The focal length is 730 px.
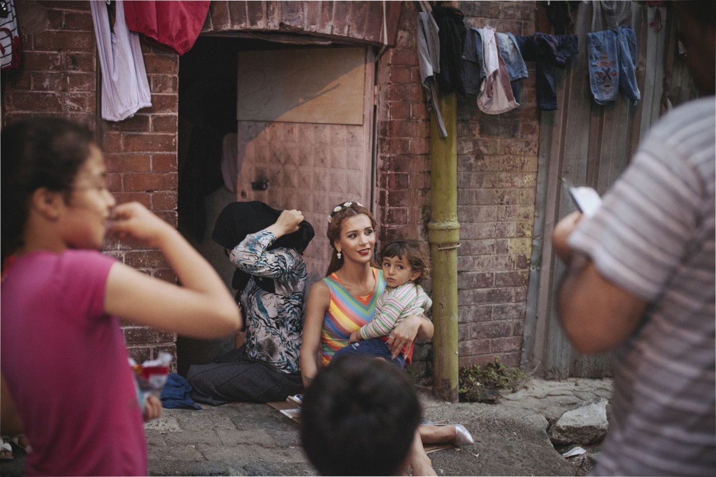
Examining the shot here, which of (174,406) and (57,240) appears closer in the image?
(57,240)

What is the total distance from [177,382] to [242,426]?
0.66 metres

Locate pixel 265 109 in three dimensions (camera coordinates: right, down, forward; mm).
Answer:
(-749, -1053, 5922)

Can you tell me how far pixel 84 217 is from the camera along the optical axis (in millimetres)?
1629

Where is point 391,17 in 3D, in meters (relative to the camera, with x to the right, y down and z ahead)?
(0.23, -1.50, 4.94)

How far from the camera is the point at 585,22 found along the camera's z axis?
211 inches

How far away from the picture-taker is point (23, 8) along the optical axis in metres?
4.12

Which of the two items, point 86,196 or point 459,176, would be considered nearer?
point 86,196

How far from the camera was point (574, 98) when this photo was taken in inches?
216

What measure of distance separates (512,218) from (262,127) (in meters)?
2.15

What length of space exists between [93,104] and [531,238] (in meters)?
3.33

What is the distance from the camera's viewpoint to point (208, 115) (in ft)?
22.5

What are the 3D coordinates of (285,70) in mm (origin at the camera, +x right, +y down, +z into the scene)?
(-566, -1311, 5680)

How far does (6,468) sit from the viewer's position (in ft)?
11.6

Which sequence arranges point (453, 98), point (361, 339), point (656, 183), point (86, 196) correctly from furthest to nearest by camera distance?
point (453, 98) → point (361, 339) → point (86, 196) → point (656, 183)

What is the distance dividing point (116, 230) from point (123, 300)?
0.64 feet

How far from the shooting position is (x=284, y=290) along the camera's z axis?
4.77 metres

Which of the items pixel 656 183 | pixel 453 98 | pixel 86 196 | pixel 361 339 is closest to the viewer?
pixel 656 183

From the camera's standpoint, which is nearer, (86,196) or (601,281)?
(601,281)

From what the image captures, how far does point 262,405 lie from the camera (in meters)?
4.75

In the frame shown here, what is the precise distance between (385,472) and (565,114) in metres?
4.32

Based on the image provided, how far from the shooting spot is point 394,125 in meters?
5.09

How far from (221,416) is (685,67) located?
14.1 ft
